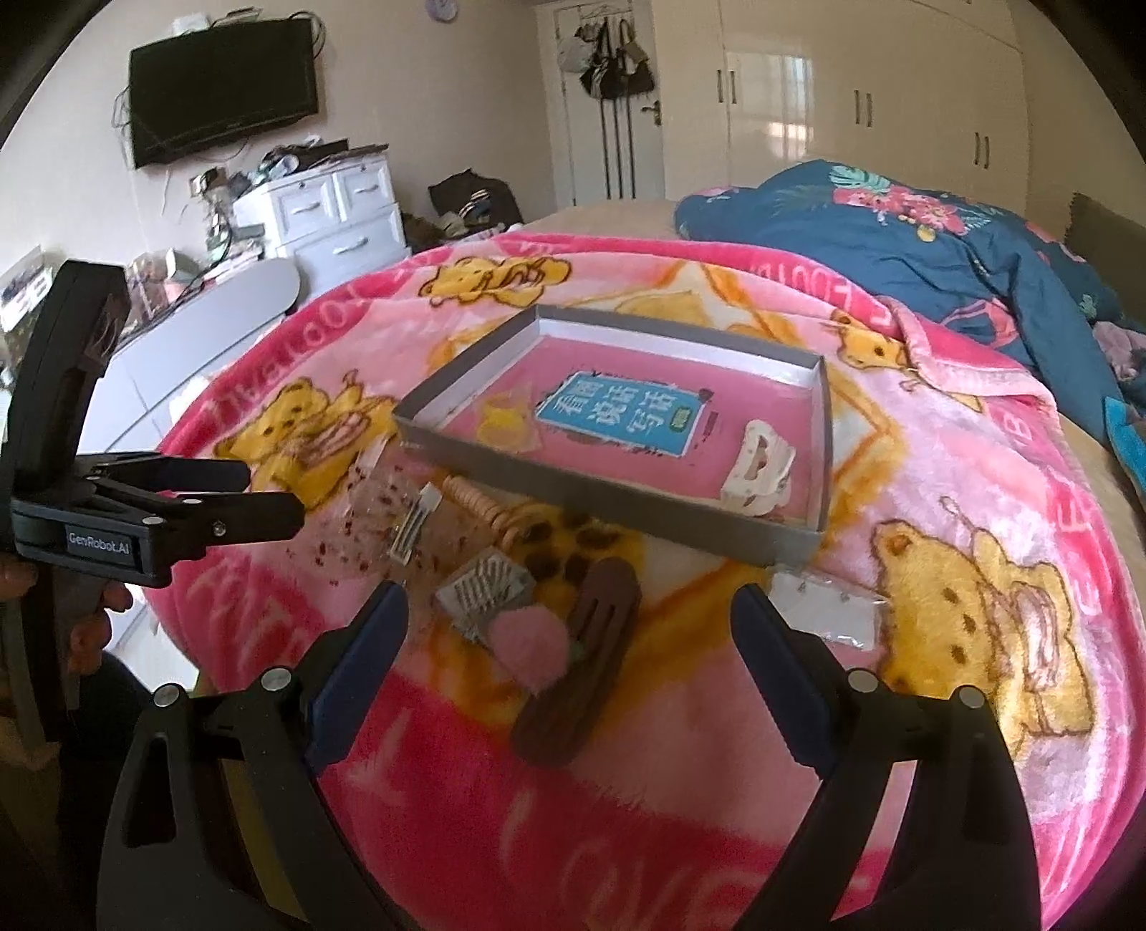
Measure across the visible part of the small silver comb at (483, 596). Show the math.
Actual size ≈ 4.5 cm
Edges: (453, 626), (517, 564)
Size in the image = √((517 − 453)² + (626 − 564)²) = 89 px
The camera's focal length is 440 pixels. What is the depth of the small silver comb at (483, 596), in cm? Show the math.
Distance = focal length × actual size / size in the image = 440 × 4.5 / 89 = 22.2 cm
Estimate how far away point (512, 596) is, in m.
0.207
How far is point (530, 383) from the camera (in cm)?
39.9
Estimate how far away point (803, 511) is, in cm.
26.1
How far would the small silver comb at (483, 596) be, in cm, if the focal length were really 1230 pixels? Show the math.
Distance = focal length × actual size / size in the image = 1230 × 4.5 / 89 = 62.2 cm
